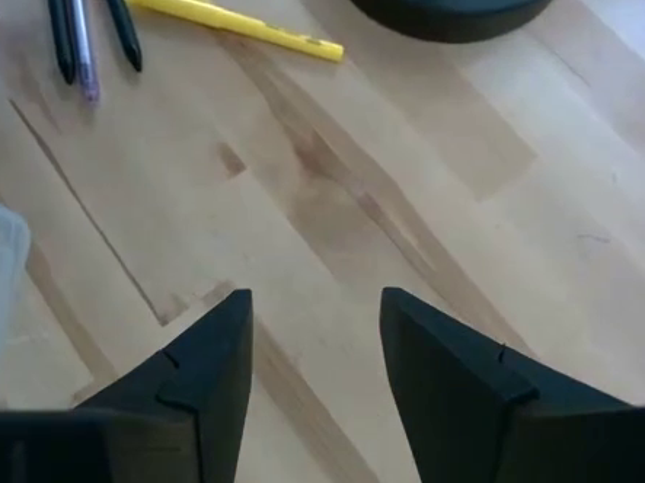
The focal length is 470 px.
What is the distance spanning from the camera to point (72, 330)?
24.2 centimetres

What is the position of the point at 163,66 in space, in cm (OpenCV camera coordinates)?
(-9.5, -10.5, 27.5)

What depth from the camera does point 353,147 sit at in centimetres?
27.0

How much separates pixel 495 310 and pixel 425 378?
0.18 m

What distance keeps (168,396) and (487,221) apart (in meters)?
0.23

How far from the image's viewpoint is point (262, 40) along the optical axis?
279mm

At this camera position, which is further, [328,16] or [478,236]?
[328,16]

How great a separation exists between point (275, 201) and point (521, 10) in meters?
0.17

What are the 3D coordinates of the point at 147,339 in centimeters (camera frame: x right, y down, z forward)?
(-9.2, 5.2, 24.4)

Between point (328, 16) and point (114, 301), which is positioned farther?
point (328, 16)

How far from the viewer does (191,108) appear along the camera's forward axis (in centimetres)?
27.1

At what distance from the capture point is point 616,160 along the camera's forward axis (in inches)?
10.87

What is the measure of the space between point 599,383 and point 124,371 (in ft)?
0.80

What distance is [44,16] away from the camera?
0.913ft

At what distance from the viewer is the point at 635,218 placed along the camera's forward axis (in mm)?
270

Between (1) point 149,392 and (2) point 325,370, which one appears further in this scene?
(2) point 325,370

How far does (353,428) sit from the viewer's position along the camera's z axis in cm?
24.0

